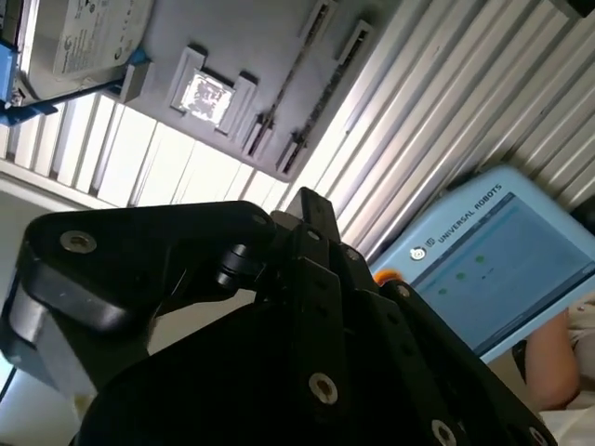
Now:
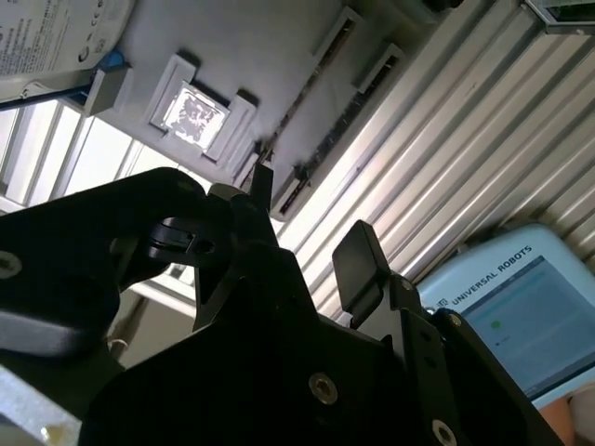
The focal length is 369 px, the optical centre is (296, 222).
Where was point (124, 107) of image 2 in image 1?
[148, 95]
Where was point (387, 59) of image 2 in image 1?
[359, 34]
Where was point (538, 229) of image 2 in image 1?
[506, 169]
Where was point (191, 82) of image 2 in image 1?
[201, 69]
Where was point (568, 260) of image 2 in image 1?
[536, 194]
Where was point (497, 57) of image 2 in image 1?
[455, 22]
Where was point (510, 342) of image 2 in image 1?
[495, 274]
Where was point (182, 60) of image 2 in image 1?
[193, 51]
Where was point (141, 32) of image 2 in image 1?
[158, 32]
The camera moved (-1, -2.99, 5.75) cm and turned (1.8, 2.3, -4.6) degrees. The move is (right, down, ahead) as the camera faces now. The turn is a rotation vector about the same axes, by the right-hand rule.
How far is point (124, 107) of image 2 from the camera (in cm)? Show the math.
Match in image 1: (148, 95)
Lens distortion: small
With the camera's turn undone = (148, 95) rotated by (-1.8, -2.3, 4.6) degrees = (143, 94)
Disparity in x = 143 - 124 = 19 px
Pixels from centre = 143 - 296 = -153 px
Depth = (focal length · move right - pixels from centre · move ahead) / disparity = (369 · (-1) - (-153) · 5.75) / 19 = (-369 - (-879.75)) / 19 = 510.75 / 19 = 26.9 cm
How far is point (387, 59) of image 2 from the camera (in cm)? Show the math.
Match in image 1: (359, 34)
Lens distortion: small
With the camera's turn undone = (359, 34) rotated by (-1.8, -2.3, 4.6) degrees = (357, 54)
Disparity in x = 357 - 387 = -30 px
Pixels from centre = 357 - 296 = 61 px
Depth = (focal length · move right - pixels from centre · move ahead) / disparity = (369 · (-1) - 61 · 5.75) / (-30) = (-369 - 350.75) / (-30) = -719.75 / (-30) = 24.0 cm
